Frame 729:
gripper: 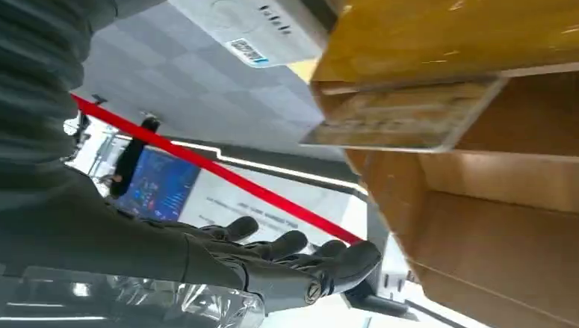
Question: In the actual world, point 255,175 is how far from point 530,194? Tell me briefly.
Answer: Roughly 443.0 cm in a straight line.

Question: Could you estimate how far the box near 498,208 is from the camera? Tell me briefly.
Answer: That's 19.0 cm.

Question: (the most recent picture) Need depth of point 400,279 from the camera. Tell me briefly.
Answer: 127.1 cm or so.

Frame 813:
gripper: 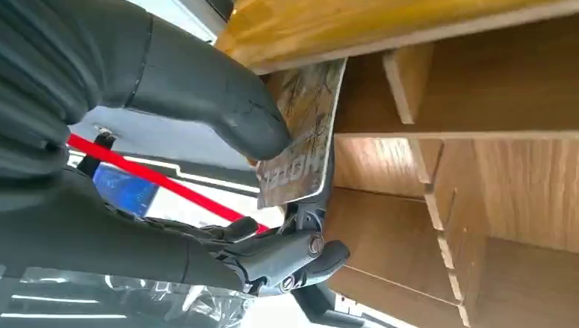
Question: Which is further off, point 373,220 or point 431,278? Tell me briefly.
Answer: It's point 373,220.

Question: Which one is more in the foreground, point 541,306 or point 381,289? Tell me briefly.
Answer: I'd say point 541,306.

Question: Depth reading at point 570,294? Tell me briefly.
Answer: Somewhere near 17.2 cm.

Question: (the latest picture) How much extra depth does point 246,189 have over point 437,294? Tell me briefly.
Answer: 396.6 cm, approximately.

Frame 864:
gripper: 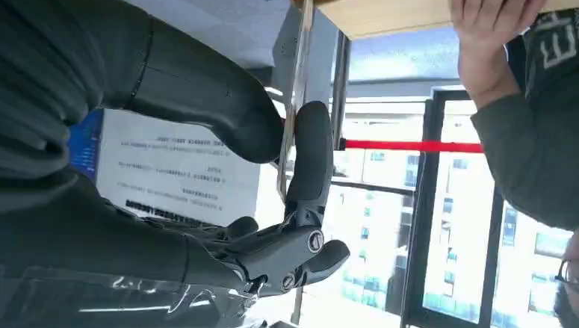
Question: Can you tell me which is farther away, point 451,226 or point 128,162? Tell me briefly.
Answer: Looks like point 128,162.

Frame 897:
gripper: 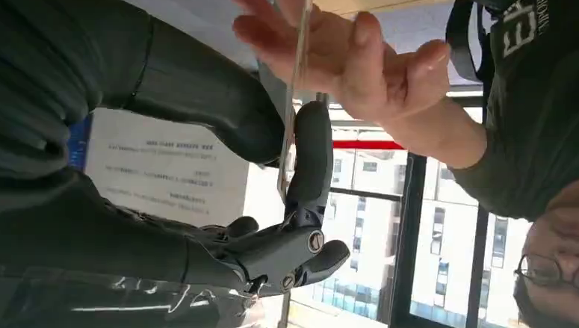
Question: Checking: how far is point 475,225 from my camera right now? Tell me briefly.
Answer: Somewhere near 310.1 cm.

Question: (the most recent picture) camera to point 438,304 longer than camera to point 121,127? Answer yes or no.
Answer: no

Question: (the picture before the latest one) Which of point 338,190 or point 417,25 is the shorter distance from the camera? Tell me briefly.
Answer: It looks like point 417,25 is nearer.

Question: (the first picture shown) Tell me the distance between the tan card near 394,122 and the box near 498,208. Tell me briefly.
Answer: ~13.8 cm

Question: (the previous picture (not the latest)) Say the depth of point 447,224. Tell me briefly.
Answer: About 327.5 cm from the camera.

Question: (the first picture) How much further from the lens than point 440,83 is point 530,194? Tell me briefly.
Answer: About 6.8 cm further away.

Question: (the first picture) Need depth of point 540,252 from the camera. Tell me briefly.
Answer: Somewhere near 16.6 cm.

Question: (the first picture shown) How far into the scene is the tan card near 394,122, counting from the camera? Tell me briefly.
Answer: Around 9.6 cm.

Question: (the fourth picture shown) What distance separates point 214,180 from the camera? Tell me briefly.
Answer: About 353.7 cm.

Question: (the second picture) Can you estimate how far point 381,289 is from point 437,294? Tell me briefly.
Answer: Around 5.1 cm, point to point.

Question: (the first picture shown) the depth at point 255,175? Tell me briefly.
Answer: I'd say 455.9 cm.

